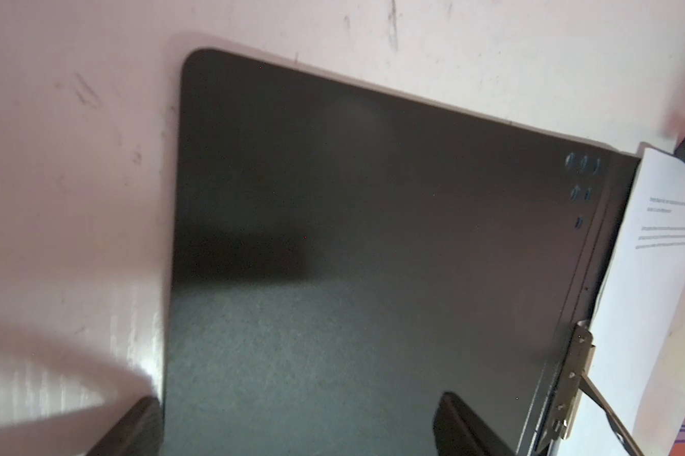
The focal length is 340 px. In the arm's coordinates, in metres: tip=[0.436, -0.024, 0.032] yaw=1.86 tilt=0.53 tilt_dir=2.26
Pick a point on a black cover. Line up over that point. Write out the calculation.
Black cover: pixel (393, 235)
Where the gripper would land: (260, 378)
Gap right in the image ≈ 0.053 m
Gap up in the image ≈ 0.037 m
Image right, in the arm's axes = (cos(yaw), sin(yaw)) = (cos(1.86), sin(1.86)) = (-0.285, 0.958)
Image up, in the arm's axes = (-sin(yaw), cos(yaw)) = (-0.958, -0.285)
Move = gap right * image right + gap up * image up = 0.053 * (-0.285, 0.958) + 0.037 * (-0.958, -0.285) = (-0.051, 0.040) m
New position = tip + move = (0.436, -0.024) + (-0.051, 0.040) = (0.385, 0.016) m
Length of the move = sqrt((-0.051)^2 + 0.040^2) = 0.065 m
Lined up to begin with (within 0.02 m)? 0.065 >= 0.02, so no
